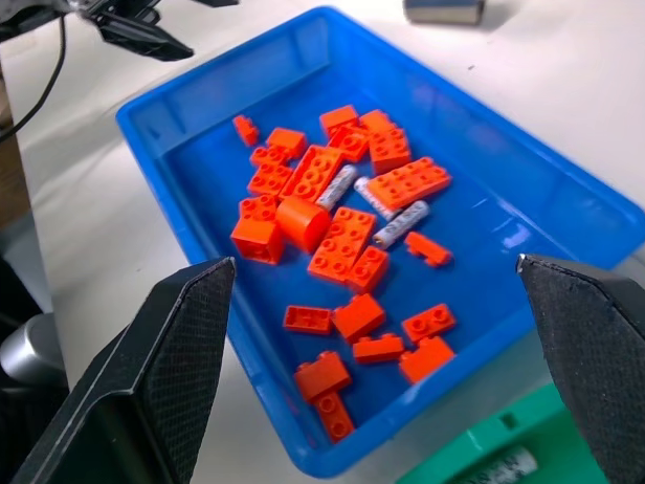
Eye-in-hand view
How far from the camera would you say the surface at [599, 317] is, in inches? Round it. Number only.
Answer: 3
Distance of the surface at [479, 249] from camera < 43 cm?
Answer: yep
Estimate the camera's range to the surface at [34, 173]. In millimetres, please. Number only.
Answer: 437
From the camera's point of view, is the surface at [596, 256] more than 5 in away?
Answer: yep
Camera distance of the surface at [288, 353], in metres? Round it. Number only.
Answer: 0.27
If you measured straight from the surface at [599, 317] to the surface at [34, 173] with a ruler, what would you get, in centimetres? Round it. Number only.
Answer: 52
